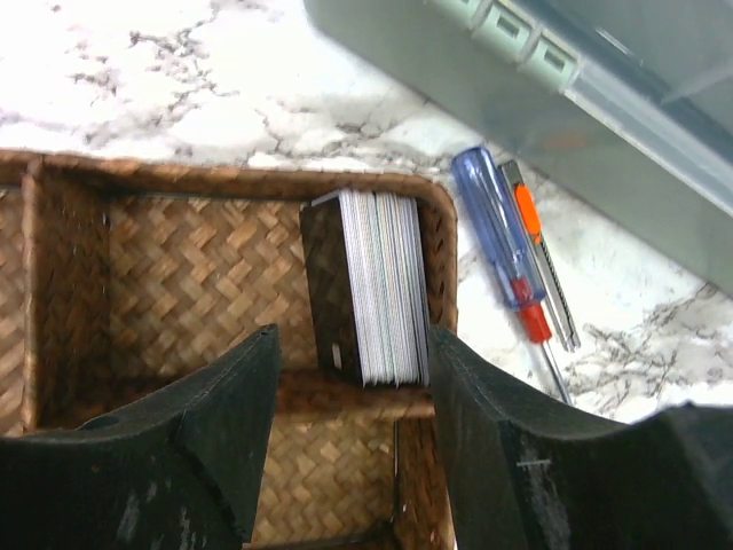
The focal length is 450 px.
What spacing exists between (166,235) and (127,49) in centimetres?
9.4

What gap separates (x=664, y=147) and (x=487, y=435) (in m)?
0.149

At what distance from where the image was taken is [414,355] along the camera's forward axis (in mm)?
201

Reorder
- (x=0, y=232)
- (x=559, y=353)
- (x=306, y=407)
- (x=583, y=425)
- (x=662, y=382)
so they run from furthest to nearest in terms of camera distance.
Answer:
(x=662, y=382)
(x=559, y=353)
(x=0, y=232)
(x=306, y=407)
(x=583, y=425)

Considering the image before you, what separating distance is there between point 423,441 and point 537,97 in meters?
0.156

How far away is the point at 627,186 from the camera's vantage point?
21.5cm

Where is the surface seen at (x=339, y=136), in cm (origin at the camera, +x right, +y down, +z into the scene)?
(-1.7, -7.8, 24.9)

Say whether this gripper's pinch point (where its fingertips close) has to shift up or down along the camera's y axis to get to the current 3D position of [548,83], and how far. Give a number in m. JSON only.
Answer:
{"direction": "up", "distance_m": 0.088}

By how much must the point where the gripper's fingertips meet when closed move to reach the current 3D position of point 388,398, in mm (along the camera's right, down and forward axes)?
(14, 30, 38)

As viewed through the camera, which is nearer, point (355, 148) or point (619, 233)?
point (355, 148)

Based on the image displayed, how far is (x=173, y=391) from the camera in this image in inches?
3.64

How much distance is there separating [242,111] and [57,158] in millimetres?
107

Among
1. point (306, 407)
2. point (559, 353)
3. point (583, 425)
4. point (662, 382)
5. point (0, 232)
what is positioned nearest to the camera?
point (583, 425)

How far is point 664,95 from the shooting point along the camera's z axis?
15.7 cm

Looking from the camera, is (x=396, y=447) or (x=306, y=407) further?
(x=396, y=447)

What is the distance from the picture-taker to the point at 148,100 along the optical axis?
22.5 cm

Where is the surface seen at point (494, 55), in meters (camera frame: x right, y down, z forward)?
(0.044, -0.079, 0.157)

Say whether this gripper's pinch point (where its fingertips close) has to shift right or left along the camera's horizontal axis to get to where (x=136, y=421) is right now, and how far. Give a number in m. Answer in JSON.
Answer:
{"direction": "left", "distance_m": 0.033}

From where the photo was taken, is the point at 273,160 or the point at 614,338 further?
the point at 614,338

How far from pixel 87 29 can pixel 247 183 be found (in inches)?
5.10

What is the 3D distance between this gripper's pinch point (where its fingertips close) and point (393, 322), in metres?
0.052

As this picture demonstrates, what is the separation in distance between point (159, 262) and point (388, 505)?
0.185 meters

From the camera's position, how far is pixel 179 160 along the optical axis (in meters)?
0.229

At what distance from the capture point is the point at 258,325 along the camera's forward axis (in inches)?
9.43

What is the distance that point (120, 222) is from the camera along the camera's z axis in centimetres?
22.1

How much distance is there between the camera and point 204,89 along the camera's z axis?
0.231 metres

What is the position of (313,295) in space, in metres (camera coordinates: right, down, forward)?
(-0.030, 0.009, 0.241)
